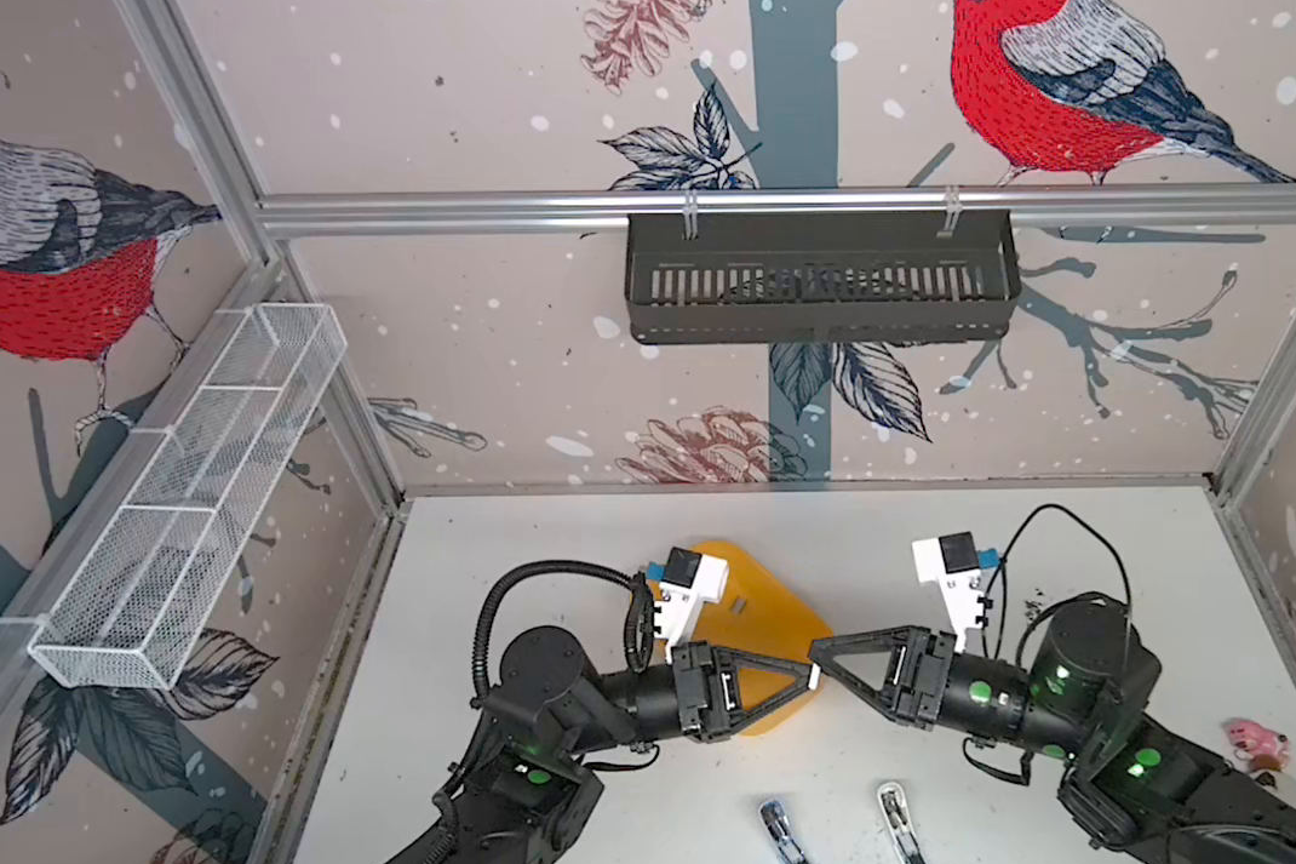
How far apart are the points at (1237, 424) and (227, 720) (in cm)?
129.0
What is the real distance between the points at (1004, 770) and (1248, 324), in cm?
75.2
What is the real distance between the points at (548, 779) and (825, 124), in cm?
70.6
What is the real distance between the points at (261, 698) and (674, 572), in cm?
60.6
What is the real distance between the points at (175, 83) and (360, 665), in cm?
62.5
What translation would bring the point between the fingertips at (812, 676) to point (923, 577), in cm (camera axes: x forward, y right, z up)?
-1.4, 8.2, 7.6
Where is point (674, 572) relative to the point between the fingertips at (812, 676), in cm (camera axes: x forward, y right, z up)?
1.2, -10.6, 7.9
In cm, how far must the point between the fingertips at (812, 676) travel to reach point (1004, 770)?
15.4
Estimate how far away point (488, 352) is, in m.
1.108
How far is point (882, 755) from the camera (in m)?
0.969
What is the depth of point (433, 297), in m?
1.056
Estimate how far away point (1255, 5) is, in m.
0.828
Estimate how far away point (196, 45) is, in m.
0.829
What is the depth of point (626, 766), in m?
0.665
